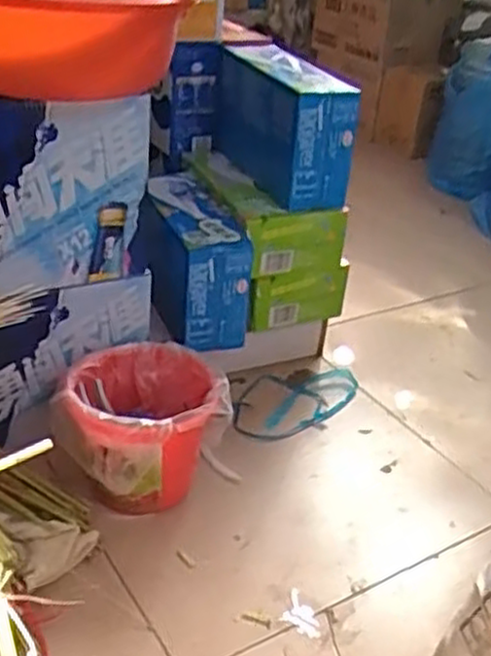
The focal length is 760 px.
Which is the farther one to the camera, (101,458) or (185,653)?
(101,458)

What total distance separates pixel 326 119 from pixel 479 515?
2.246 feet

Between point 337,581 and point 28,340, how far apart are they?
0.619 metres

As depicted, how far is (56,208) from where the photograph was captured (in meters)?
1.072

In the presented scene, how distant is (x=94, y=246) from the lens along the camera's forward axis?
111.8cm

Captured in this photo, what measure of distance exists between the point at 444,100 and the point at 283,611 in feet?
6.770

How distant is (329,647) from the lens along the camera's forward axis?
95.3cm

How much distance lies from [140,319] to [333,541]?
45.8cm

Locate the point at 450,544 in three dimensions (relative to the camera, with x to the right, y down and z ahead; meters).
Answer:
(0.310, 0.327, 1.132)

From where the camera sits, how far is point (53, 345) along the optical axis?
1169mm

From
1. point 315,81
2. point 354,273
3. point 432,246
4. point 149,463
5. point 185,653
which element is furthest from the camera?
point 432,246

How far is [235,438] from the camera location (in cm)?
130.5

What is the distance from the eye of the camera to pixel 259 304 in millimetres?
1400

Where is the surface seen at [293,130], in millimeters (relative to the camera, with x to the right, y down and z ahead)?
(79, -326, 1280)

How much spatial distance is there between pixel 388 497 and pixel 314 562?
200 millimetres

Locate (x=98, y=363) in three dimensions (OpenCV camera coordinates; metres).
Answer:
(-0.220, 0.053, 1.134)

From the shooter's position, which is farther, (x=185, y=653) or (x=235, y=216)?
(x=235, y=216)

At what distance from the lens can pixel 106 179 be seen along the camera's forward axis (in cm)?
107.3

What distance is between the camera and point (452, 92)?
8.353 ft

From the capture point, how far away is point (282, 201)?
4.472 feet

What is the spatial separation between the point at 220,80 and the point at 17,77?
2.072ft

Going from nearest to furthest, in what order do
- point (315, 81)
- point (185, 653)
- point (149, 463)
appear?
point (185, 653) < point (149, 463) < point (315, 81)

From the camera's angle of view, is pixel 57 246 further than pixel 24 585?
Yes
